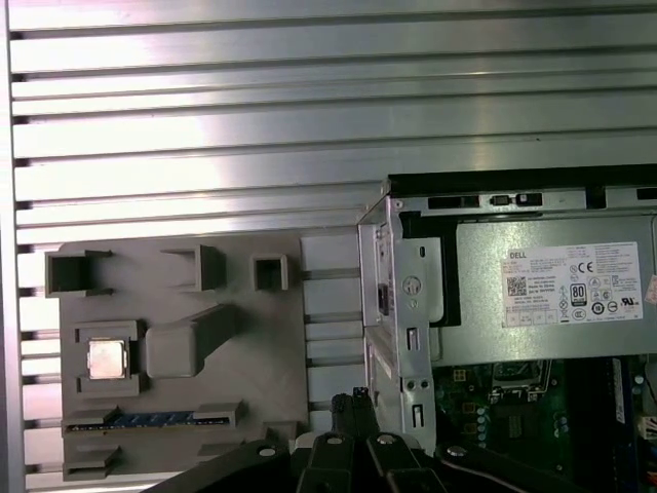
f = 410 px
Operator: Tell me the distance from the viewpoint to point [568, 421]. [mm] No need to be exact. Digits only.
Robot: 357
Operator: Is point [14, 317] less than 700 millimeters out from the lens? Return a boolean.
Robot: true
Operator: How far is point [193, 288] from me, looking through this camera in mm? No need to be exact. Digits only.
Robot: 330
